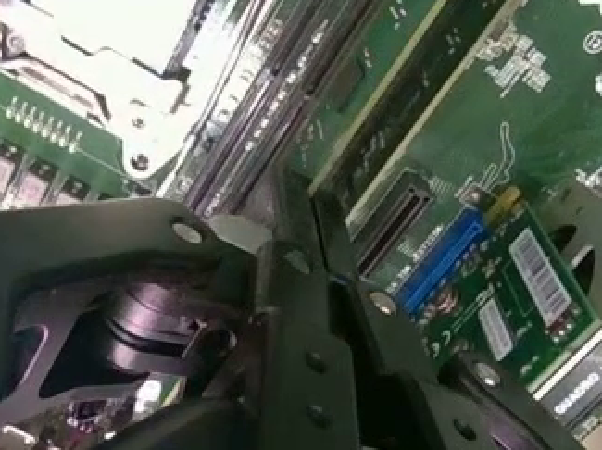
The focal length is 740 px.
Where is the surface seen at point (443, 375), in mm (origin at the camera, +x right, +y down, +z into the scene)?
(24, 25, 126)

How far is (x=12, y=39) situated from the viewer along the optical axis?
0.18 meters

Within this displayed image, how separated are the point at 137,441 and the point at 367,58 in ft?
0.43

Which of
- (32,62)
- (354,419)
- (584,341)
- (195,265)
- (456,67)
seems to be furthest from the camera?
(32,62)

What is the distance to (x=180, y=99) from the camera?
0.19m

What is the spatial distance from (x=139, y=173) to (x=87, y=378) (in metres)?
0.11

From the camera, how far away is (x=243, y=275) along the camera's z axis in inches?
4.99

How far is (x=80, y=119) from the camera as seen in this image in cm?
19.8

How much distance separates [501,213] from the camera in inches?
7.62

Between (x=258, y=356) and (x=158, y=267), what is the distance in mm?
23

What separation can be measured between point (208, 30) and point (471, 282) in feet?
0.30

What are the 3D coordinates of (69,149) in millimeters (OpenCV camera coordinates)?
(-65, -21, 202)

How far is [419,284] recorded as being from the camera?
0.21m

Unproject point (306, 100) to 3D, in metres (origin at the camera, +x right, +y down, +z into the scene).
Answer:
(0.001, -0.032, 0.192)

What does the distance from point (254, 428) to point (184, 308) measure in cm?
3.8

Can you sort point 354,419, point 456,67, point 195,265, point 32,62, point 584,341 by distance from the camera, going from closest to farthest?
point 354,419, point 195,265, point 584,341, point 456,67, point 32,62

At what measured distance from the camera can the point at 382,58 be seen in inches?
7.27

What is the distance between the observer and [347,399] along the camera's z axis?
3.64 inches

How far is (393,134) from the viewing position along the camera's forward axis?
17.9cm

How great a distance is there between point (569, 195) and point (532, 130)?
2.8cm

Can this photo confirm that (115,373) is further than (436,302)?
No

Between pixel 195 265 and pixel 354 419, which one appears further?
pixel 195 265
